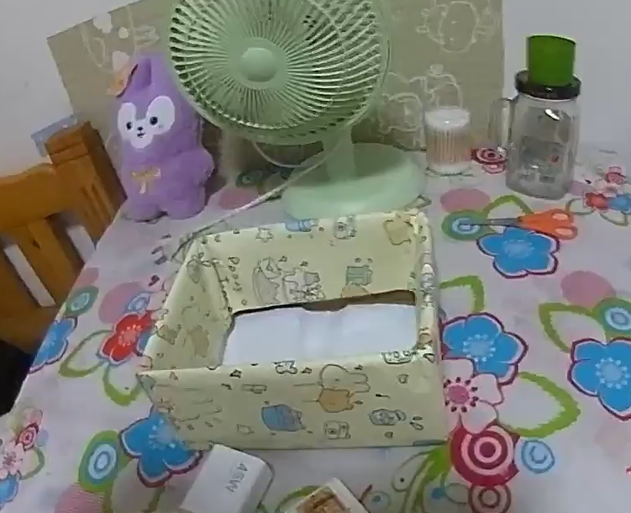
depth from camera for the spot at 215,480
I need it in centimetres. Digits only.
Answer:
32.9
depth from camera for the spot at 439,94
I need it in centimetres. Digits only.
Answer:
64.5
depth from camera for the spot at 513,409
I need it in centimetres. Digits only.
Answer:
34.7
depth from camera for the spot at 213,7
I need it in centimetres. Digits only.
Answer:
41.4
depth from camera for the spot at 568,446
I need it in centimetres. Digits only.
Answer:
31.3
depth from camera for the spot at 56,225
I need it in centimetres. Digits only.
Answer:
79.8
